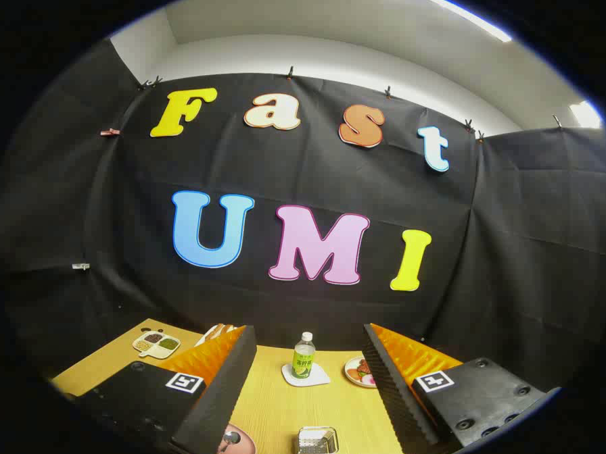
In this picture, how far from the camera is the divided tray at (155,344)?
1: 56.0 cm
2: 6.7 cm
3: 13.7 cm
4: 27.7 cm
-> 1
Need the farther of the coaster at (306,376) and the spot at pixel (383,283) from the camera.
1: the spot at pixel (383,283)
2: the coaster at (306,376)
-> 1
So how far away from us is the spot at pixel (241,84) in this picture?
1: 17.2 cm
2: 167.0 cm
3: 36.7 cm
4: 78.3 cm
-> 4
From this vantage point, how far off is the spot at pixel (446,300)?
1: 369.7 cm
2: 140.4 cm
3: 227.8 cm
4: 86.5 cm
-> 4
the depth at the spot at pixel (283,90)?
1: 158.1 cm
2: 79.6 cm
-> 2
How far is it from the coaster at (306,376) over to the spot at pixel (383,283)?
1: 34.5 cm
2: 51.6 cm
3: 23.0 cm
-> 2
How far from the divided tray at (155,344) is the spot at pixel (300,330)?
1: 114.4 cm
2: 30.8 cm
3: 59.4 cm
4: 16.0 cm
-> 3
What's the spatial distance between the spot at pixel (446,300) and the spot at pixel (241,84)?
1: 92.8 cm
2: 152.1 cm
3: 56.7 cm
-> 2
